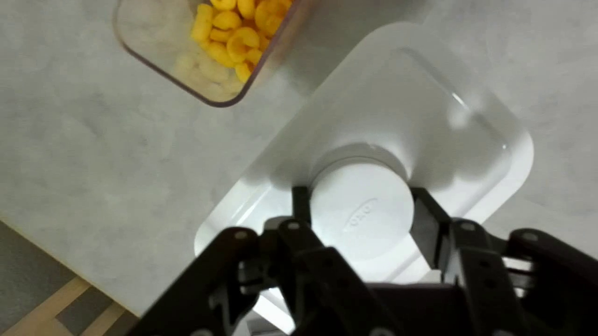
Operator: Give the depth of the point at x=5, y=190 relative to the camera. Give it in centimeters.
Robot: 46.3 cm
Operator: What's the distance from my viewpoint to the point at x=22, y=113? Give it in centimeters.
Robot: 42.5 cm
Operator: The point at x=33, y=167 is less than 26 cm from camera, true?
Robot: No
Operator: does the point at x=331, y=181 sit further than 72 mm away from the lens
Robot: Yes
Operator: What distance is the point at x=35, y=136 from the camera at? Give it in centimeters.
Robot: 43.3 cm
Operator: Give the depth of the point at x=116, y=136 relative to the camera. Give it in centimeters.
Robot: 42.2 cm
